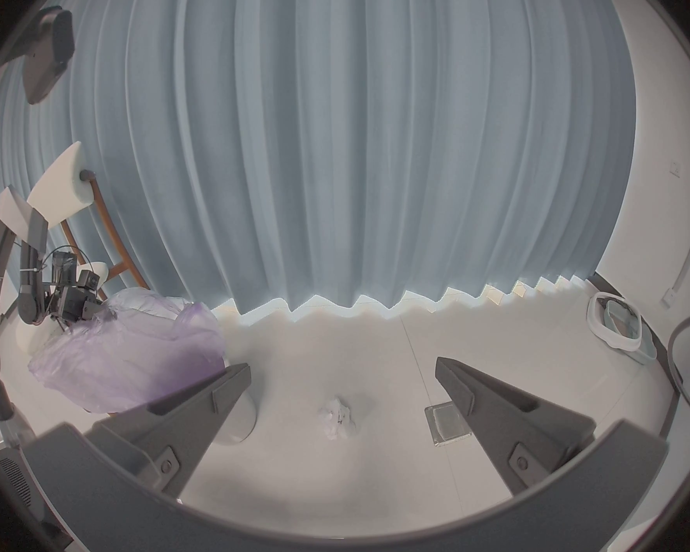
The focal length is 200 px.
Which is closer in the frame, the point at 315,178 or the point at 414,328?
the point at 315,178

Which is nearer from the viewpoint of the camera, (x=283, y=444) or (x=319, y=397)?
(x=283, y=444)

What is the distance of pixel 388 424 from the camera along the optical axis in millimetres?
445

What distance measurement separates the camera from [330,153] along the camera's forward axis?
18.58 inches

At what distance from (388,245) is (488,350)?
50.3 cm

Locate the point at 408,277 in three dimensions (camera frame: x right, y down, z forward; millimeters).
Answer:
(233, 7, 724)

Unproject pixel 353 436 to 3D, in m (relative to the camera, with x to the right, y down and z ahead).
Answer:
(0.022, 0.405, 0.426)

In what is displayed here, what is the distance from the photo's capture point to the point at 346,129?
0.410 m

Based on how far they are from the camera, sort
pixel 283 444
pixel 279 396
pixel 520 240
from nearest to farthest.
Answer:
1. pixel 283 444
2. pixel 279 396
3. pixel 520 240

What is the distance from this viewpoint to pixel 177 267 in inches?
23.25

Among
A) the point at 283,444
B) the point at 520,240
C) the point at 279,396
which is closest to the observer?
the point at 283,444

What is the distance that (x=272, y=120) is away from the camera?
0.394 meters

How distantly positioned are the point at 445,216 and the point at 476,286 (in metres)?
0.346

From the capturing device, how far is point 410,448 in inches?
15.21

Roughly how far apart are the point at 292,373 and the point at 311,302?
1.030 ft

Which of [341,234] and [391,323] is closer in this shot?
[341,234]

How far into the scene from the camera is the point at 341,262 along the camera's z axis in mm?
647

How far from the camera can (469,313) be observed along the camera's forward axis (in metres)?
0.720

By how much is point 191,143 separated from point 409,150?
568mm

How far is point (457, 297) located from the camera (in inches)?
31.25

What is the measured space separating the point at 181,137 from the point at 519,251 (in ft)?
4.099

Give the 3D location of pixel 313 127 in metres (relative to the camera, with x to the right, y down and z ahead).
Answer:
(-0.085, -0.392, 0.450)

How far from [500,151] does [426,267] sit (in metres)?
0.459
